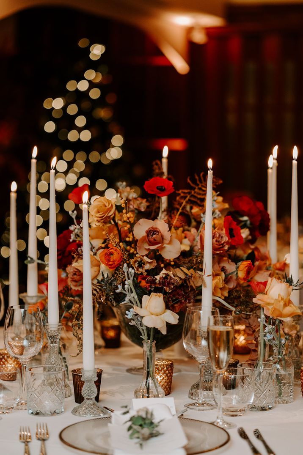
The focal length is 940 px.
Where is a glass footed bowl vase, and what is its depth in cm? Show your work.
Location: (158, 335)
Edges: (120, 326), (180, 339)
Apparent span = sqrt((180 - 120)^2 + (339 - 326)^2) = 61 px
Real span ≈ 13.1 cm
Distance = focal length * real span / apparent span = 940 * 13.1 / 61 = 201.9 cm
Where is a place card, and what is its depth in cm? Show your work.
Location: (154, 401)
Edges: (132, 401), (174, 404)
Apparent span = sqrt((174 - 132)^2 + (404 - 401)^2) = 42 px
Real span ≈ 7.4 cm
Distance = focal length * real span / apparent span = 940 * 7.4 / 42 = 165.6 cm
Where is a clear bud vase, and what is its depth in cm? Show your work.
Location: (282, 376)
Edges: (281, 343), (285, 403)
Apparent span = sqrt((285 - 281)^2 + (403 - 343)^2) = 60 px
Real span ≈ 11.6 cm
Distance = focal length * real span / apparent span = 940 * 11.6 / 60 = 181.7 cm
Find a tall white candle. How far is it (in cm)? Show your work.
Location: (87, 293)
Edges: (84, 191), (89, 368)
Apparent span = sqrt((89 - 84)^2 + (368 - 191)^2) = 177 px
Real span ≈ 32.2 cm
Distance = focal length * real span / apparent span = 940 * 32.2 / 177 = 171.0 cm
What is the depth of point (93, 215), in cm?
192.1
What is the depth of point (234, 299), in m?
2.000
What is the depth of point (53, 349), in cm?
185.6
